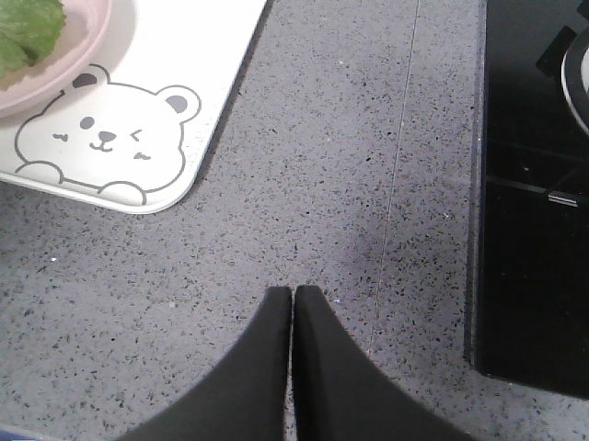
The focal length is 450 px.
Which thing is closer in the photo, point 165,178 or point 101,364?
point 101,364

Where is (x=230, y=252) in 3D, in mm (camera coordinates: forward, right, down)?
(287, -41, 28)

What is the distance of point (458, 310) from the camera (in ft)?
0.914

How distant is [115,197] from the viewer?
0.295 meters

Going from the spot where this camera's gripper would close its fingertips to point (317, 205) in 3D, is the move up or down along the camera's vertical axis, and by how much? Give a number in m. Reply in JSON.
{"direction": "up", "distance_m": 0.031}

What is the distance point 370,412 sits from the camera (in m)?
0.065

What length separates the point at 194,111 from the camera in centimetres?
33.1

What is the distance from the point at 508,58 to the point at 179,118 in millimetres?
271

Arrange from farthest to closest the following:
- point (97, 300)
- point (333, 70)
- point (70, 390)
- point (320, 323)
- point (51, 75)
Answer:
point (333, 70), point (51, 75), point (97, 300), point (70, 390), point (320, 323)

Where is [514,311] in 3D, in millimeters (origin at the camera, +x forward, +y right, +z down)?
(275, 131, 63)

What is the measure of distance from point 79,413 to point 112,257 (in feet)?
0.285

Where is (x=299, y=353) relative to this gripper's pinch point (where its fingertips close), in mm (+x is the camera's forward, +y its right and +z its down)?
(-25, 1, 1)

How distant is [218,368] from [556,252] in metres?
0.285

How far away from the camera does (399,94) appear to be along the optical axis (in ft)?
1.176

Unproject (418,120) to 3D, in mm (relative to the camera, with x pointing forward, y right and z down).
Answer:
(347, 93, -66)

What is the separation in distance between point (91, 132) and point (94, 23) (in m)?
0.093

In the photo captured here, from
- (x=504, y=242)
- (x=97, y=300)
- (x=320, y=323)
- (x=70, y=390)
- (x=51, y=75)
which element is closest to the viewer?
(x=320, y=323)

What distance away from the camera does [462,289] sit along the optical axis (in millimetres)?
286

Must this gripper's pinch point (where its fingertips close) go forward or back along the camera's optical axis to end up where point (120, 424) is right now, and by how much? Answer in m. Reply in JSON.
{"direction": "forward", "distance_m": 0.117}

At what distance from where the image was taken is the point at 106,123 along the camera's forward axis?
0.321 metres

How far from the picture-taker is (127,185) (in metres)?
0.300

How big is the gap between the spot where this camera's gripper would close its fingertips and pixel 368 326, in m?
0.162

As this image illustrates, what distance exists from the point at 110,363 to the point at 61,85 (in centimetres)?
18.6

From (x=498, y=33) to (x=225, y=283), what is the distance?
0.315 m

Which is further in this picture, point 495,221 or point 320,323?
point 495,221

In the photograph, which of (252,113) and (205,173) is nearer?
(205,173)

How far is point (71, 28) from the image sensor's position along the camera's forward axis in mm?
351
